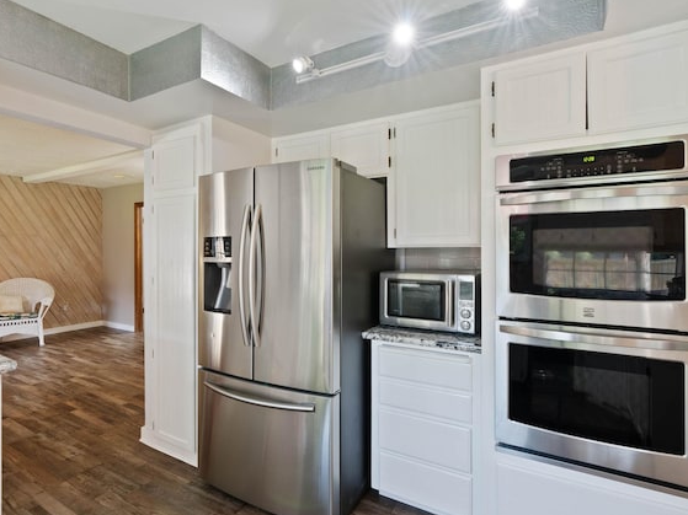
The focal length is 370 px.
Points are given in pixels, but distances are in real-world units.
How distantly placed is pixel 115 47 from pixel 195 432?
7.96ft

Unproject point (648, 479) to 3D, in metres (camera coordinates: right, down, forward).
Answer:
(1.23, 0.90, 1.47)

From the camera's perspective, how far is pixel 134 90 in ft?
7.18

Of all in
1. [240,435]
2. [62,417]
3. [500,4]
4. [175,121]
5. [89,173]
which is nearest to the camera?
[500,4]

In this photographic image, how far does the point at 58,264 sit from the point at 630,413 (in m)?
7.71

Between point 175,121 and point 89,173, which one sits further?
point 89,173

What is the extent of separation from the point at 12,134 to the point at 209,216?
317 cm

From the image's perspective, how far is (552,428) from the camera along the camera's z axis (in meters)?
1.64

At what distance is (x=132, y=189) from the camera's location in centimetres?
642

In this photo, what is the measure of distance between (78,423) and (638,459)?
12.5ft

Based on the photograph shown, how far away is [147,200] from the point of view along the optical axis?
2.79 meters

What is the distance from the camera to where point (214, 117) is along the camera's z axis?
2455mm

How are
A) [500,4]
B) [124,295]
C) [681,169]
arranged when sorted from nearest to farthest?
[681,169]
[500,4]
[124,295]

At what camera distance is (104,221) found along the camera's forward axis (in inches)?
270

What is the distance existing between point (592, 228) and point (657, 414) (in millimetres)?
784

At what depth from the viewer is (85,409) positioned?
3.36m

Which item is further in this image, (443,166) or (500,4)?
(443,166)

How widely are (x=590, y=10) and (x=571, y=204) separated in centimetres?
80

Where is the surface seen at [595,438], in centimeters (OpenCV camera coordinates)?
(107, 77, 155)

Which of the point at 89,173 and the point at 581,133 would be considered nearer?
the point at 581,133

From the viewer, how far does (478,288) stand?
1.97m

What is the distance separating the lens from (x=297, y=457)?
1.89 m

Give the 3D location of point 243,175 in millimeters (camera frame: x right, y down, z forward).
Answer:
(-564, -462, 2069)
